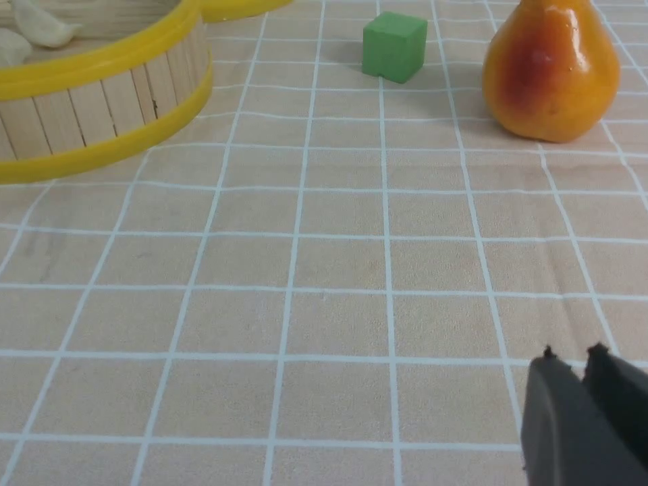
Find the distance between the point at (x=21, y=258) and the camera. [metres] 0.322m
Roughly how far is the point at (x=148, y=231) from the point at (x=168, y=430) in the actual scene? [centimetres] 12.5cm
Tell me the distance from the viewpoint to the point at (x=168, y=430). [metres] 0.246m
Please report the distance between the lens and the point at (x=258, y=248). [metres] 0.323m
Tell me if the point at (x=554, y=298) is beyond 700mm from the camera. no
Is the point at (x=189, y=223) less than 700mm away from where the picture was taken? yes
